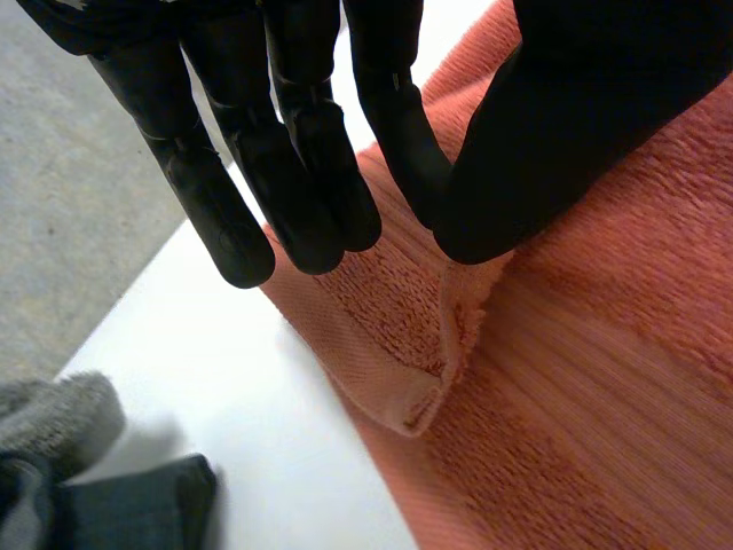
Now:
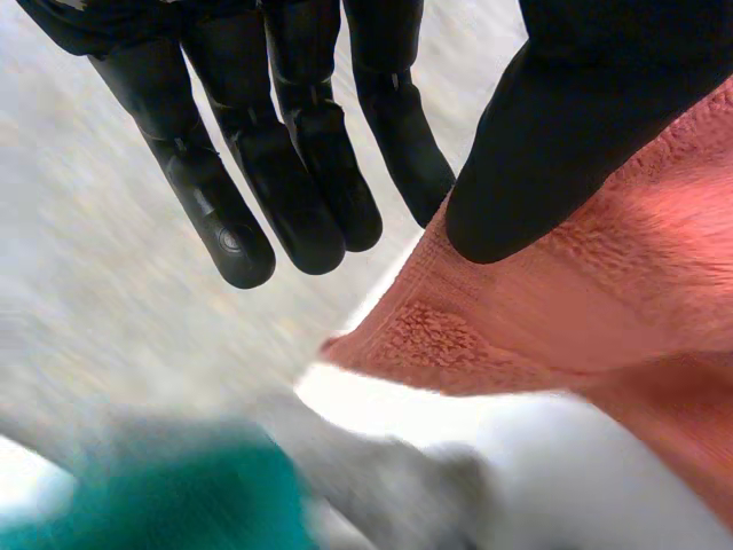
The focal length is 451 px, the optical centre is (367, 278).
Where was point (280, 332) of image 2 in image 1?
[21, 316]
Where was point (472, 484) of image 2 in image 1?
[77, 404]
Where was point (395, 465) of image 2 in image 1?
[24, 408]
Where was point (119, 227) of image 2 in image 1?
out of view
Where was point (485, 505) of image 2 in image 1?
[95, 426]
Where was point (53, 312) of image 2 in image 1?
out of view
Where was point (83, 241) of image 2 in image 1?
out of view
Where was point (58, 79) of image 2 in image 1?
out of view
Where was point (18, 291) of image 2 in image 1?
out of view
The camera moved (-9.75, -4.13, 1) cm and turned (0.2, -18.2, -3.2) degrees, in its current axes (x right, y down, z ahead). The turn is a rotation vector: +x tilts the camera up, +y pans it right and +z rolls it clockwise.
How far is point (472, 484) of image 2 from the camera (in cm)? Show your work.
Same point in image 1: (77, 404)
Lens distortion: small
With the camera's turn undone = (77, 404) rotated by (-0.2, 18.2, 3.2) degrees = (244, 378)
Parallax in x = 244 - 472 = -228 px
Pixels from centre = 244 - 367 = -123 px
Depth = (focal length * move right - pixels from centre * move ahead) / parallax = (451 * (-9.75) - (-123) * 1) / (-228) = (-4397.25 - (-123)) / (-228) = -4274.25 / (-228) = 18.7 cm
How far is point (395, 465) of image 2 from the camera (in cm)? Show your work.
Same point in image 1: (24, 408)
Lens distortion: small
With the camera's turn undone = (24, 408) rotated by (-0.2, 18.2, 3.2) degrees = (206, 376)
Parallax in x = 206 - 395 = -189 px
Pixels from centre = 206 - 367 = -161 px
Depth = (focal length * move right - pixels from centre * move ahead) / parallax = (451 * (-9.75) - (-161) * 1) / (-189) = (-4397.25 - (-161)) / (-189) = -4236.25 / (-189) = 22.4 cm
